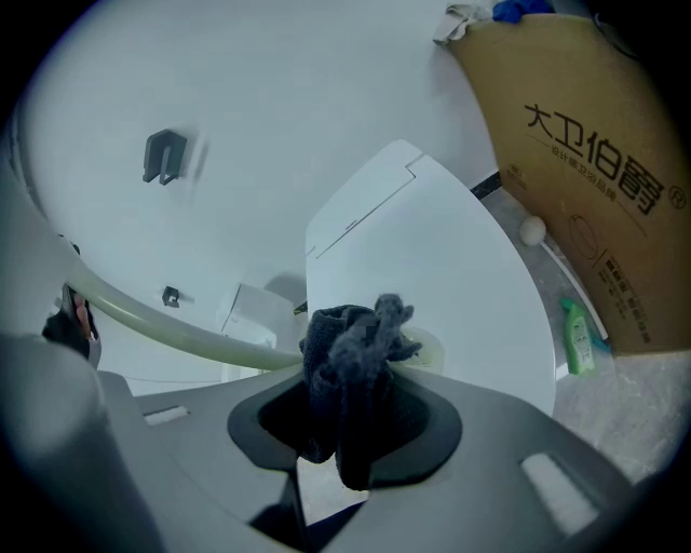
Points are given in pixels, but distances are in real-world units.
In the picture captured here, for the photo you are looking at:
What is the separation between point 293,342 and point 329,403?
82.5 cm

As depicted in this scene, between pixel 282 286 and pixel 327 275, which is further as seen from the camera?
pixel 282 286

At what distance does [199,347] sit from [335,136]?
58.6cm

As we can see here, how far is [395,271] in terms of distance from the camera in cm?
24.5

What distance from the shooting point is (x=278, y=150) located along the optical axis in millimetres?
413

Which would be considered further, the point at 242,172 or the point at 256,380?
the point at 242,172

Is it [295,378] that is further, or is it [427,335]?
[427,335]

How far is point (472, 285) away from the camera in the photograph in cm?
15.9

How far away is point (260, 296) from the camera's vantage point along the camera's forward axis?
76.1 centimetres

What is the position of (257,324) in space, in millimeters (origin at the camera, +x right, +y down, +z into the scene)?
(-417, 201, 703)

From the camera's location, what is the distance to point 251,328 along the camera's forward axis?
0.750 m

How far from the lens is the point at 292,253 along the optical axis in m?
0.807

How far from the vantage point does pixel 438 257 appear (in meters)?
0.199

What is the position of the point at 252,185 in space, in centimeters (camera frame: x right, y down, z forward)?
(-34.1, -35.2, 49.4)

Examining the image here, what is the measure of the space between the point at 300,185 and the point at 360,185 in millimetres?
262

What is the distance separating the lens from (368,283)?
278 millimetres

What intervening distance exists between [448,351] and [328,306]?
24.0 centimetres
